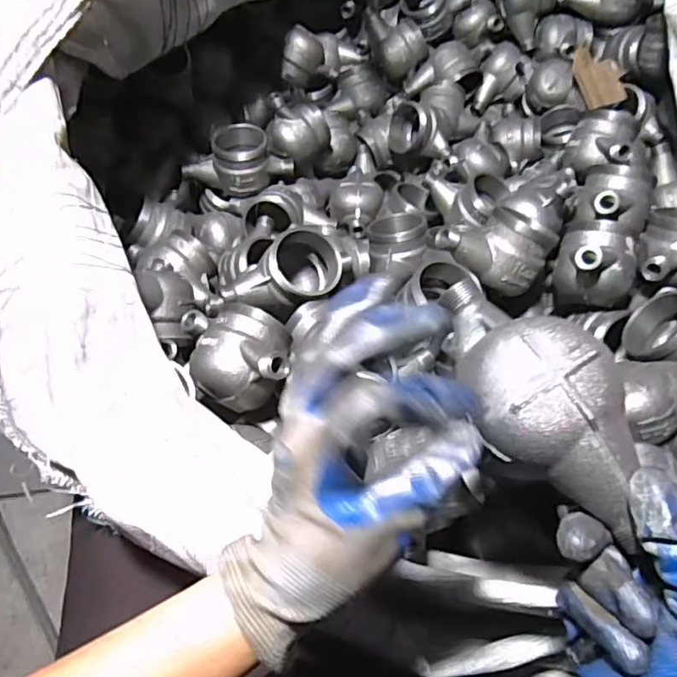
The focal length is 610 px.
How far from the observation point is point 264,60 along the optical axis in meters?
1.01

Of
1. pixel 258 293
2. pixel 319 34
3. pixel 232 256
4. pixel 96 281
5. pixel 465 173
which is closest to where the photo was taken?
pixel 96 281

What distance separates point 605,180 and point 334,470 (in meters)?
0.60

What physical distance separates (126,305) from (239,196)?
0.40m

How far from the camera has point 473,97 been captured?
1061 mm

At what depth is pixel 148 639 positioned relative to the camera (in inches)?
10.67

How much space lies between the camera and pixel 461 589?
393 mm

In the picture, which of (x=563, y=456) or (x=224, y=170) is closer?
(x=563, y=456)

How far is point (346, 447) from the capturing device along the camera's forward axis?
24.8 cm

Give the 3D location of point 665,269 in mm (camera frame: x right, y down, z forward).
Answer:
(346, -72, 650)

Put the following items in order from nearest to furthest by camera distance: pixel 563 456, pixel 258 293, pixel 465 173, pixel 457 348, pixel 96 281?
pixel 563 456 < pixel 457 348 < pixel 96 281 < pixel 258 293 < pixel 465 173

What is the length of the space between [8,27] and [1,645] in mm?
848

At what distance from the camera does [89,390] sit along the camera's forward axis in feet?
1.44

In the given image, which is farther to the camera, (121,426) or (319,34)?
(319,34)

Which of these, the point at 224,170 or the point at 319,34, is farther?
the point at 319,34

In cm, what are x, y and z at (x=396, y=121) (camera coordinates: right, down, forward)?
(9.3, -34.5, 98.3)

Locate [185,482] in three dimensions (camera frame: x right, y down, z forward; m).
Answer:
(-0.110, 0.103, 0.427)

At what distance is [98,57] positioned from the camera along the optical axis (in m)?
0.66

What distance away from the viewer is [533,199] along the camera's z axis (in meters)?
0.71

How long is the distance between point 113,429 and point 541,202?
526 mm

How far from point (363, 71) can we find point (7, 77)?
0.67 metres

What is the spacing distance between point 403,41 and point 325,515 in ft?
3.15

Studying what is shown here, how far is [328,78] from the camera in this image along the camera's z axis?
3.460ft
